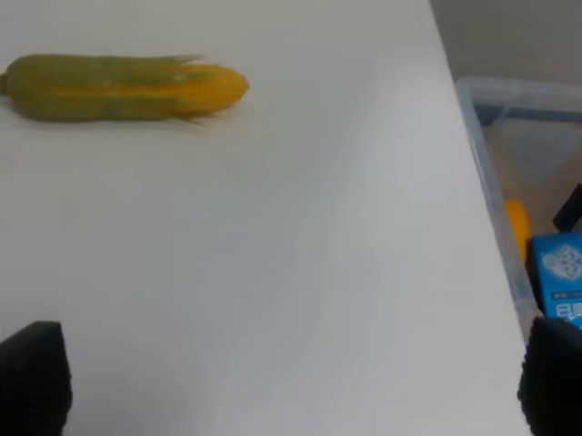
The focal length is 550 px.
**Find the gripper displacement, left-right and up-down in the camera view, that aligns it with the corn seen at [49, 86].**
Left 17.9 centimeters / up 0.2 centimeters

**Would a 50 centimeters advance of the TCP along its approach vector fall short of the corn seen at [49, 86]? Write 1 for yes and 0 for no.**
0

